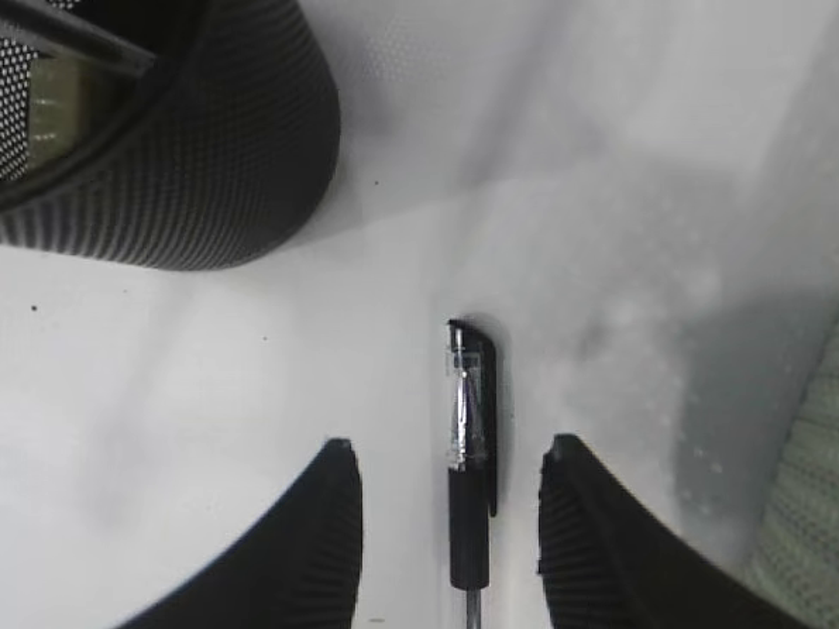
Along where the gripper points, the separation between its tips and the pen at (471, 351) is 2.4 inches.
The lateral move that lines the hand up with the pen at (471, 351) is 0.3 inches right.
